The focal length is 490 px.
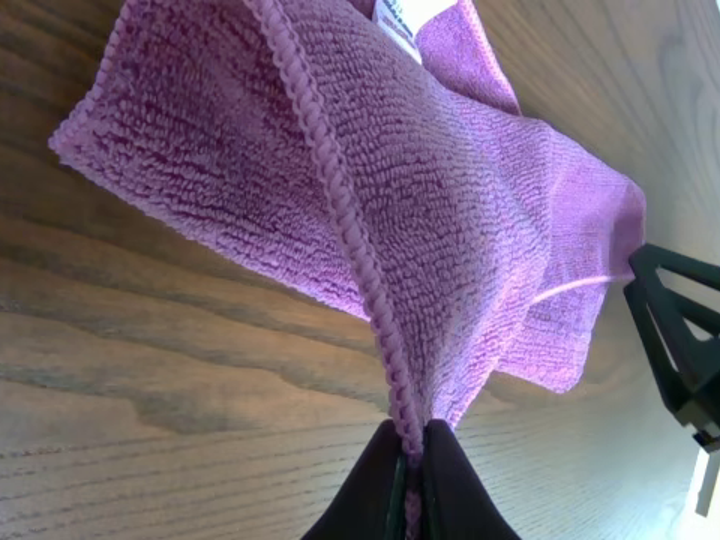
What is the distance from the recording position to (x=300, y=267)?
0.467ft

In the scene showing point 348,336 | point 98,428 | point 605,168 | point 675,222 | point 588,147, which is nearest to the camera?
point 98,428

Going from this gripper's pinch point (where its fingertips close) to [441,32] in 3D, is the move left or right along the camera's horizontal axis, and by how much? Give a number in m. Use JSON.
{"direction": "right", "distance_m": 0.021}

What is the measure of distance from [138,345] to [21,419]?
2.9 centimetres

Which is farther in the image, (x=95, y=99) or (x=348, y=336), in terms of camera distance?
(x=348, y=336)

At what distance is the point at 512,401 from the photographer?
0.908 feet

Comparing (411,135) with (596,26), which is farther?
(596,26)

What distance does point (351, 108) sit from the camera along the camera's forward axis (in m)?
0.104

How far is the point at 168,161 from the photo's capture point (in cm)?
11.6

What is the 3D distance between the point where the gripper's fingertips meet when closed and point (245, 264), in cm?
6.9

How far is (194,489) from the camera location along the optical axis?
15.3 centimetres

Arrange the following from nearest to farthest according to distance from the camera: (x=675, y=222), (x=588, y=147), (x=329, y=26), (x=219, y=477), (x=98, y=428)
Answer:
(x=329, y=26)
(x=98, y=428)
(x=219, y=477)
(x=588, y=147)
(x=675, y=222)

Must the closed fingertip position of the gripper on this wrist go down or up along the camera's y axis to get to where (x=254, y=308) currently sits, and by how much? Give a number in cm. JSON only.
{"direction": "up", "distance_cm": 2.2}

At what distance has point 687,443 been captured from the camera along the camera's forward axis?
0.660m

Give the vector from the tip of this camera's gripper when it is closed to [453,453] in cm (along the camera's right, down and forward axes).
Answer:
(0.6, -0.5, -2.0)

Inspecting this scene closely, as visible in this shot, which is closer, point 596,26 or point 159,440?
point 159,440

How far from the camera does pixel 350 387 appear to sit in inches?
7.41

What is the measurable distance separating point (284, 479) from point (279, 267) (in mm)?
83

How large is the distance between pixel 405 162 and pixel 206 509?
124 mm

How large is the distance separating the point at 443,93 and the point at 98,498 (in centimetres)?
15.9

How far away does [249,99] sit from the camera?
0.120m

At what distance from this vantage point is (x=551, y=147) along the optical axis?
0.207 m

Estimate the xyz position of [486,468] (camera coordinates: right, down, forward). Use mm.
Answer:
(73, 114, 273)

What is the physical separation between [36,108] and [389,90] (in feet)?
0.251

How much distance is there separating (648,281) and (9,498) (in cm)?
26.1

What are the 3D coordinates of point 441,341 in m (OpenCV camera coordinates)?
(0.018, 0.015, 0.103)

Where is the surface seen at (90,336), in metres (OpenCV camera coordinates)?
(-0.066, 0.016, 0.126)
